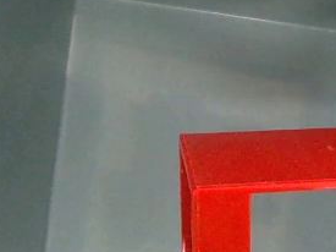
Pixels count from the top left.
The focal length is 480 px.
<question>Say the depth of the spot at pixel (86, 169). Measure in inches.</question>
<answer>7.8 inches.</answer>
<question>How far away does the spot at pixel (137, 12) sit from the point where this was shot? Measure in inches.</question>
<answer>7.7 inches.</answer>
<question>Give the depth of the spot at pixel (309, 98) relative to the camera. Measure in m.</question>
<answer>0.198 meters.</answer>
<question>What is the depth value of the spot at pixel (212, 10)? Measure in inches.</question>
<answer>7.6 inches.</answer>
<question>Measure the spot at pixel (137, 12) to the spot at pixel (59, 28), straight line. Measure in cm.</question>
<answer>3.6 centimeters.</answer>
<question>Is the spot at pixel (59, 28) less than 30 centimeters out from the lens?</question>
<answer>Yes.</answer>
